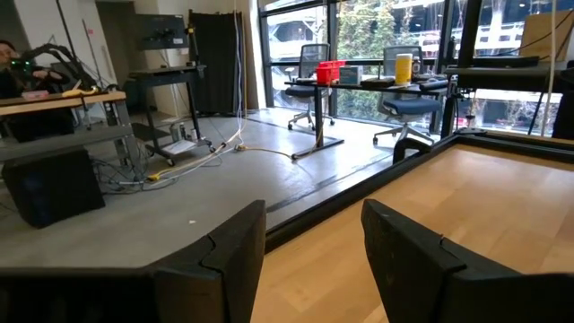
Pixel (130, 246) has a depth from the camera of 5.5 ft.
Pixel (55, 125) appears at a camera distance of 7.2 ft.
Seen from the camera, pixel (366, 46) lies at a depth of 11.7 ft.
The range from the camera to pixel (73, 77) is 7.5 ft.
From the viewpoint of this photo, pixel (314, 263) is 1.1 ft away.
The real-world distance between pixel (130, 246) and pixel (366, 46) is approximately 10.7 ft.
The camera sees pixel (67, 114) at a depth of 7.4 ft.
